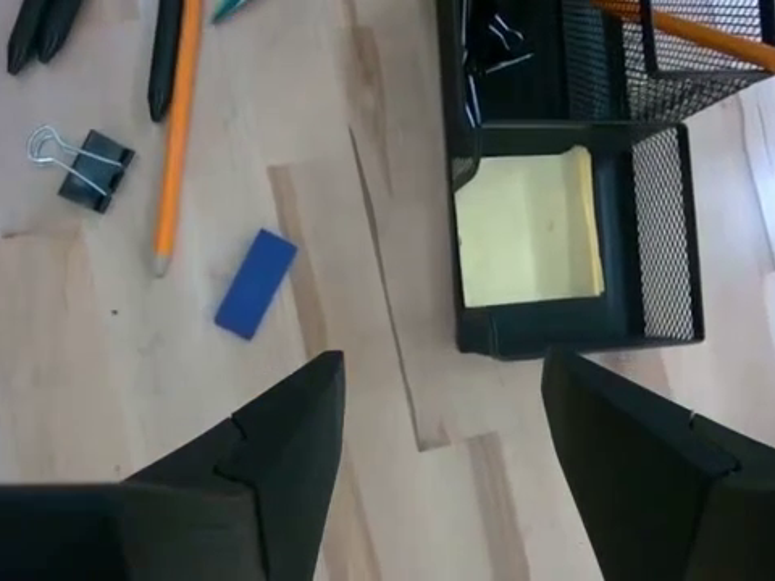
Input: Scanning the photo bottom row first and moving up, which gets encountered later, the orange pencil near (x=746, y=52) or the small blue eraser near (x=254, y=281)?
Output: The orange pencil
Input: Which is nearer the right edge of the frame, the orange pencil near (x=746, y=52) or the binder clip near (x=83, y=165)?
Output: The orange pencil
Input: Which side of the image, left or right, is farther from the small blue eraser near (x=254, y=281)?
Output: Right
Input: To drag a cursor across this photo from the orange pencil near (x=746, y=52) to the small blue eraser near (x=254, y=281), which way would you move the mouse, right or left?
Output: Left
Input: Which is nearer to bumping into the top border of the picture: the small blue eraser near (x=254, y=281) or the binder clip near (x=83, y=165)?
Output: The binder clip
